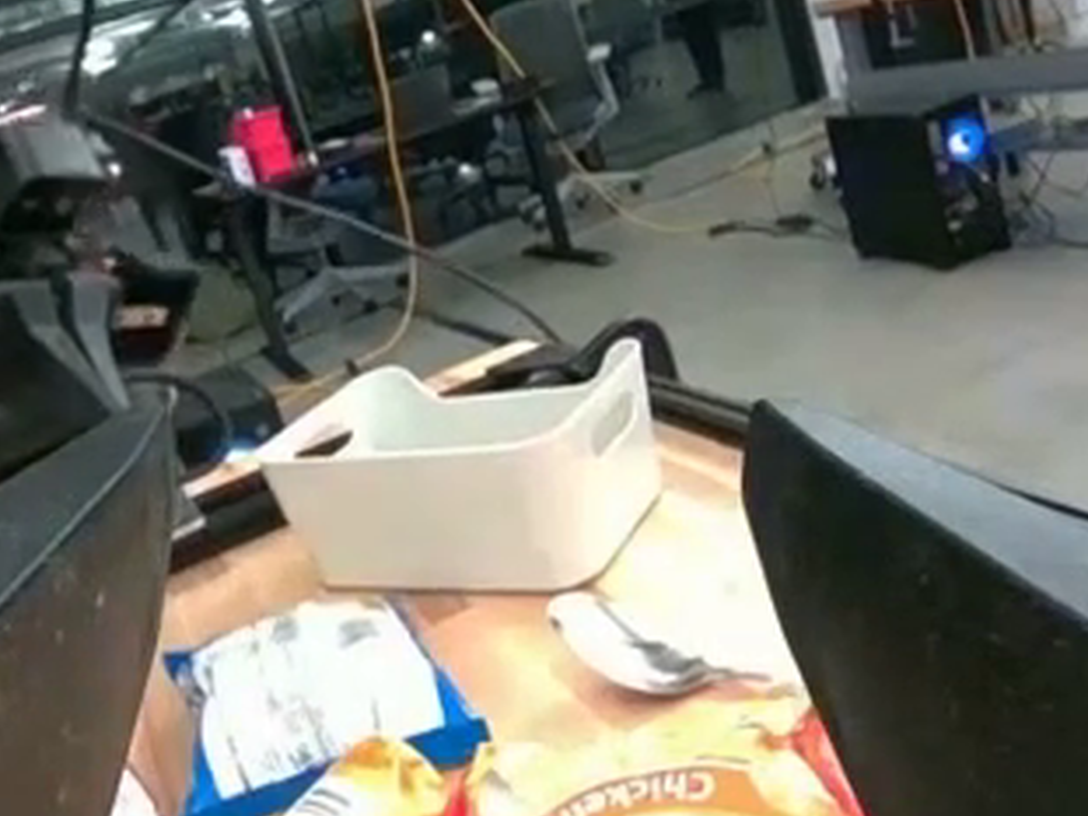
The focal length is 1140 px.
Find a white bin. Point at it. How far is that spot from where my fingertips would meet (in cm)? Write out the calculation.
Where the fingertips would meet: at (486, 465), depth ≈ 10.9 cm
White bin: at (488, 492), depth ≈ 54.6 cm
Forward = object depth - fingertip depth = 54.6 - 10.9 = 43.7 cm
Right of the fingertips ≈ 4.3 cm
Down from the fingertips ≈ 8.7 cm
Total distance = sqrt(forward^2 + right^2 + down^2) = sqrt(43.7^2 + 4.3^2 + 8.7^2) = 44.8 cm
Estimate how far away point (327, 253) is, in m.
4.840
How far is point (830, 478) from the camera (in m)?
0.095
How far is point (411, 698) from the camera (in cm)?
45.8
